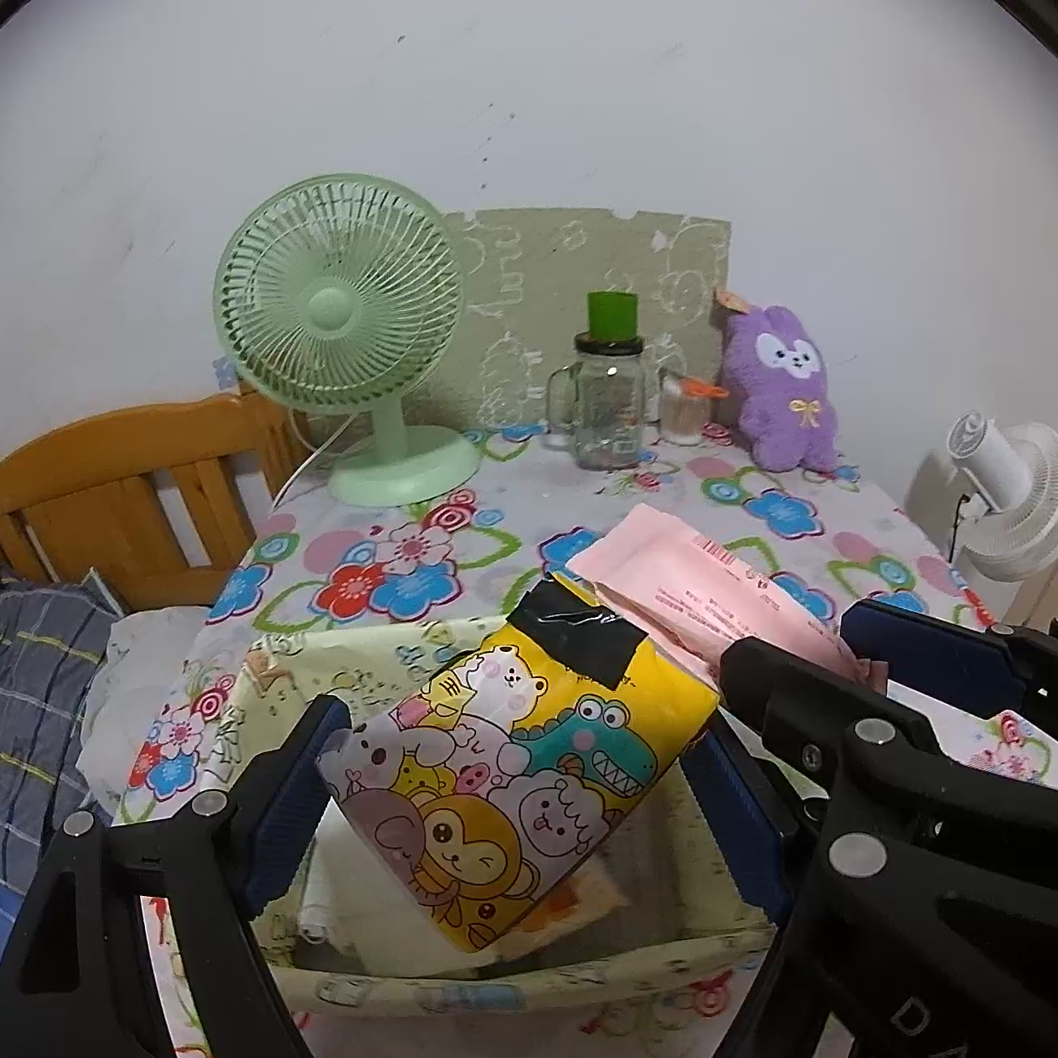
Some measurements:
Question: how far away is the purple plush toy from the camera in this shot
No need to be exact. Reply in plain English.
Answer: From the viewpoint of this photo, the purple plush toy is 19 in away.

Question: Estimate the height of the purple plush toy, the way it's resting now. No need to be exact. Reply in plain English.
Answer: As it sits, the purple plush toy is 6 in tall.

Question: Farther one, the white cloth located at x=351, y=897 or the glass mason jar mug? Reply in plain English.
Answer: In this photo, of the white cloth located at x=351, y=897 and the glass mason jar mug, the more distant one is the glass mason jar mug.

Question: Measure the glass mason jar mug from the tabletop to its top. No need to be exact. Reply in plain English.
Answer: As it sits, the glass mason jar mug is 5 in tall.

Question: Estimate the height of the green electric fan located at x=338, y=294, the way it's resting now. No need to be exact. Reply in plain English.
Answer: The green electric fan located at x=338, y=294 rises 12 in from the tabletop.

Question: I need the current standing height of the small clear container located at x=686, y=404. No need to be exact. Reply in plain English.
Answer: The small clear container located at x=686, y=404 stands 3 in high.

